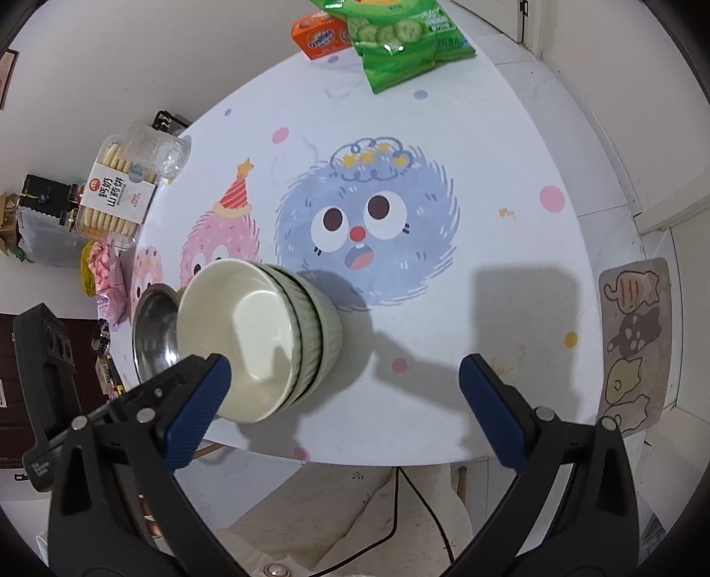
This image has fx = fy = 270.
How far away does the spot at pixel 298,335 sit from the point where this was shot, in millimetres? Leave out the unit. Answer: 166
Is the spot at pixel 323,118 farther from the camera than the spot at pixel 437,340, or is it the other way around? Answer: spot at pixel 323,118
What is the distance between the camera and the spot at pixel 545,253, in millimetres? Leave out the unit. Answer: 177
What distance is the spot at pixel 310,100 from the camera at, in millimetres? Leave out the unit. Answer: 288
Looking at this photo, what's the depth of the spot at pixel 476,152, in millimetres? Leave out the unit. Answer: 206
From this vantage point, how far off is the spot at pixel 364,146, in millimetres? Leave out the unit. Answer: 251
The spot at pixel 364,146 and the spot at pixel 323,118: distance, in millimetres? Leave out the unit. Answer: 73
